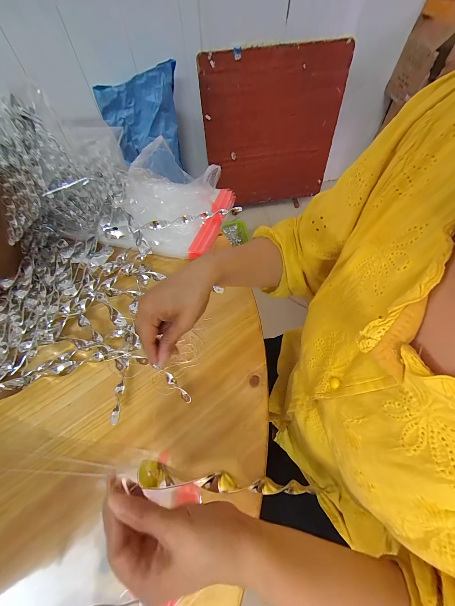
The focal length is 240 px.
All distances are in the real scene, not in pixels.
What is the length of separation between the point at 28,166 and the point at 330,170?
5.845 ft

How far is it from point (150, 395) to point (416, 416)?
0.312 m

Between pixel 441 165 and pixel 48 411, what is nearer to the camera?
pixel 441 165

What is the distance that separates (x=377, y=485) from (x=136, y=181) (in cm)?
55.2

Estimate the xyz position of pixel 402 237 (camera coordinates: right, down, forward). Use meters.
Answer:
(0.135, -0.051, 0.186)

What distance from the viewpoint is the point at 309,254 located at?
0.329 m

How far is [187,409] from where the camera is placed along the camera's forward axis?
0.337 m

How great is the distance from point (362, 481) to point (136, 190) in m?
0.545

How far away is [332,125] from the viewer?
141.9 cm

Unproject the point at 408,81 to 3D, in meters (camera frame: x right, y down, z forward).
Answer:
(0.986, -1.213, 1.322)

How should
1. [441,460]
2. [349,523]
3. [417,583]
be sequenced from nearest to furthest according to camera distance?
[441,460]
[417,583]
[349,523]

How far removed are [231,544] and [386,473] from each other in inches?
5.09

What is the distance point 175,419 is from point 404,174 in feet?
1.196

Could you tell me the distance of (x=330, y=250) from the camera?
298 mm

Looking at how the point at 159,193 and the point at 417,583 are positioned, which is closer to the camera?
the point at 417,583

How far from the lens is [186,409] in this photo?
338 mm

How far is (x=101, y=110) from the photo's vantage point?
1135mm

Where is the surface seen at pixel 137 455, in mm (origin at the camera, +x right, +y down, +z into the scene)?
(-116, 197, 313)

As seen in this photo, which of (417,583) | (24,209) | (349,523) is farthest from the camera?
(24,209)

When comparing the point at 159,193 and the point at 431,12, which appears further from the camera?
the point at 431,12

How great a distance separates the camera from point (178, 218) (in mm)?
519

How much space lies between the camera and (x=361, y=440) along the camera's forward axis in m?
0.204

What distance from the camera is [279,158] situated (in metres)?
1.566
